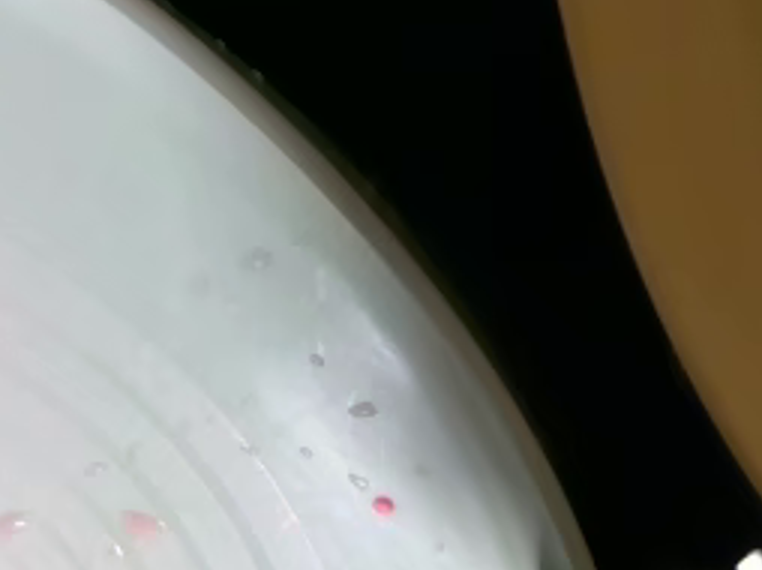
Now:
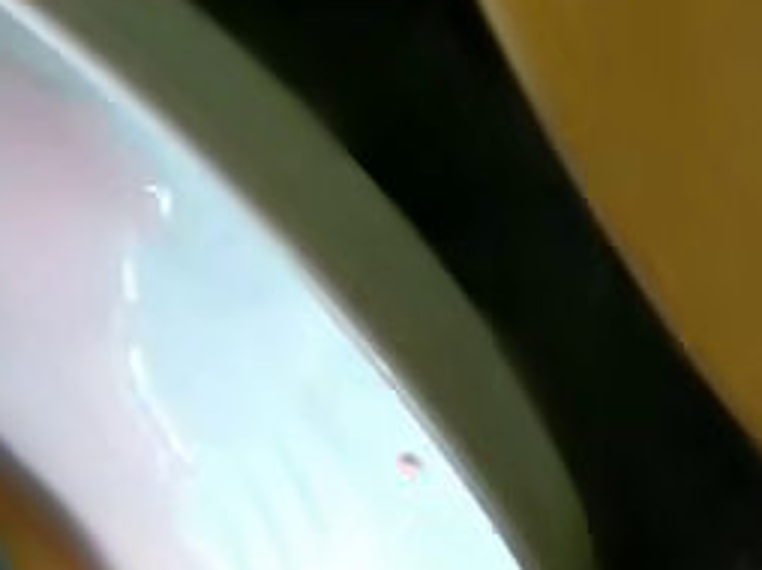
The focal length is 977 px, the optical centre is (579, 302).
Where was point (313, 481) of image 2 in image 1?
out of view
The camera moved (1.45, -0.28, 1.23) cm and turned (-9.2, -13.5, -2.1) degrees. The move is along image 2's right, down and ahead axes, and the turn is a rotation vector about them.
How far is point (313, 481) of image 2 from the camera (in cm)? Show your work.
Same point in image 1: out of view, so can't triangulate
Estimated depth ≈ 10.7 cm
